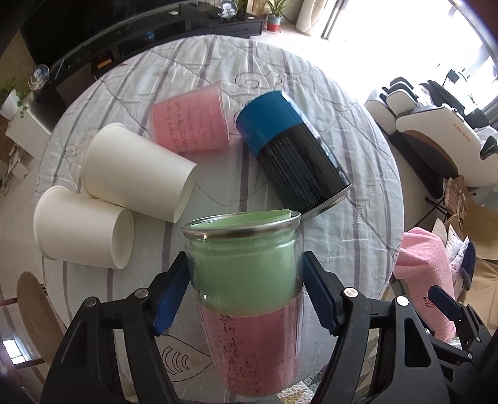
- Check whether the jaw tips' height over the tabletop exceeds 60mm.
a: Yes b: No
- b
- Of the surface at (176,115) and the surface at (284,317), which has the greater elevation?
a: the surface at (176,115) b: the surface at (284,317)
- b
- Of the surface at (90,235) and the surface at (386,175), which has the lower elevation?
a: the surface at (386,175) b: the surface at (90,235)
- a
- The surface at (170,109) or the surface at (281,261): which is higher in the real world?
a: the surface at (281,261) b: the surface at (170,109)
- a
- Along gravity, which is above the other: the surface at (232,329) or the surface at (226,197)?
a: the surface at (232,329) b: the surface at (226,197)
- a
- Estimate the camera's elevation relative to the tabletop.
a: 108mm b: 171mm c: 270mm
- b
